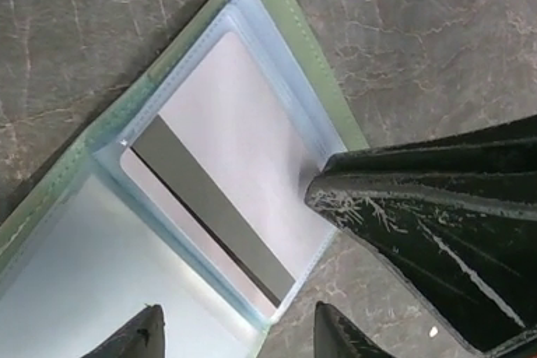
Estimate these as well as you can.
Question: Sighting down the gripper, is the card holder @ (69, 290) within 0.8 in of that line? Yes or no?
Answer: no

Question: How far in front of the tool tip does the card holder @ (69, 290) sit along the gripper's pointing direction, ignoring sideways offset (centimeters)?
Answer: 1.0 cm

